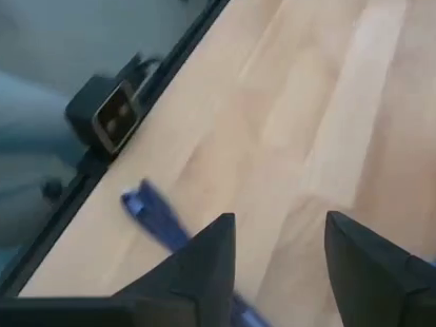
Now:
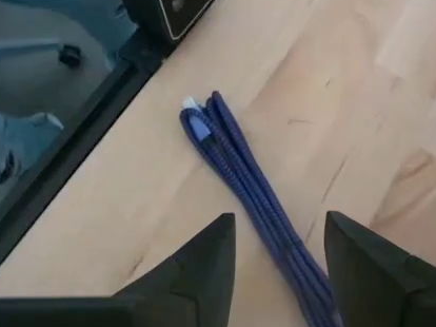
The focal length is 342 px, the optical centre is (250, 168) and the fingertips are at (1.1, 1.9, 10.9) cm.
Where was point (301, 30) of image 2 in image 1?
[205, 129]
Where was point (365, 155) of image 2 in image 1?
[263, 204]
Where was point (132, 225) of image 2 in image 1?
[91, 284]
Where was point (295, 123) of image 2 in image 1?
[209, 191]
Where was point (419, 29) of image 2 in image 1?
[288, 113]
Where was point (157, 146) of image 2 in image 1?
[106, 225]
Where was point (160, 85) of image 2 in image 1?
[107, 183]
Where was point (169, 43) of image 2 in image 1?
[110, 154]
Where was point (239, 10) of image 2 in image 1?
[159, 124]
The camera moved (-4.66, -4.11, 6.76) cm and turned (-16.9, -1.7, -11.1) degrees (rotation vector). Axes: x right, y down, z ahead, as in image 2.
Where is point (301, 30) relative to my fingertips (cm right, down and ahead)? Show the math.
Same point in image 1: (205, 129)
Lens distortion: small
Without the rotation = (205, 129) rotated by (16.9, 1.7, 11.1) degrees = (231, 13)
Disparity in x = 231 - 301 = -70 px
Pixels from centre = 231 - 250 = -19 px
Depth = (focal length * move right - pixels from centre * move ahead) / disparity = (342 * (-4.66) - (-19) * 6.76) / (-70) = (-1593.72 - (-128.44)) / (-70) = -1465.28 / (-70) = 20.9 cm
Right of the camera = (x - centre x) * depth / focal length = (301 - 250) * 20.9 / 342 = 3.1 cm
Down from the camera = (y - centre y) * depth / focal length = (30 - 168) * 20.9 / 342 = -8.4 cm
Offset = (right, down, depth) - fingertips = (3.1, -8.4, 20.9) - (1.1, 1.9, 10.9) = (2.0, -10.3, 10.0) cm
Between the fingers? no
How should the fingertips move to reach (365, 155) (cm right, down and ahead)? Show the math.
Same point in image 1: (263, 204)
Lens distortion: small
Without the rotation = (263, 204) rotated by (16.9, 1.7, 11.1) degrees = (276, 106)
Disparity in x = 276 - 365 = -89 px
Pixels from centre = 276 - 250 = 26 px
Depth = (focal length * move right - pixels from centre * move ahead) / disparity = (342 * (-4.66) - 26 * 6.76) / (-89) = (-1593.72 - 175.76) / (-89) = -1769.48 / (-89) = 19.9 cm
Right of the camera = (x - centre x) * depth / focal length = (365 - 250) * 19.9 / 342 = 6.7 cm
Down from the camera = (y - centre y) * depth / focal length = (155 - 168) * 19.9 / 342 = -0.8 cm
Offset = (right, down, depth) - fingertips = (6.7, -0.8, 19.9) - (1.1, 1.9, 10.9) = (5.6, -2.7, 9.0) cm
Between the fingers? no
